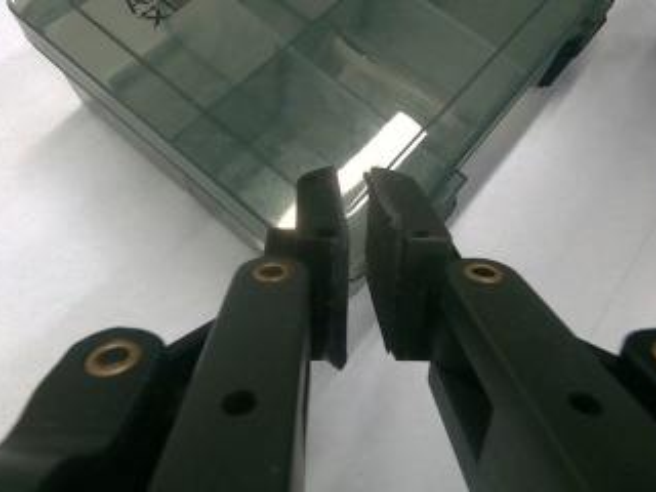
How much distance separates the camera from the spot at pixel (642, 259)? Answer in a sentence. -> The spot at pixel (642, 259) appears at a camera distance of 178 millimetres.
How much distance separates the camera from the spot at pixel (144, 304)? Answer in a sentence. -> The spot at pixel (144, 304) appears at a camera distance of 149 millimetres.
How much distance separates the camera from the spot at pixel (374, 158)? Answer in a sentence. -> The spot at pixel (374, 158) appears at a camera distance of 131 millimetres.
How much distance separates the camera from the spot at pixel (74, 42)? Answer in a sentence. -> The spot at pixel (74, 42) appears at a camera distance of 133 millimetres.
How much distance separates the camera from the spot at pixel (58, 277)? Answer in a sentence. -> The spot at pixel (58, 277) appears at a camera distance of 149 millimetres.
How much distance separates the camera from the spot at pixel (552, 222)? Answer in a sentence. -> The spot at pixel (552, 222) appears at a camera distance of 179 millimetres.
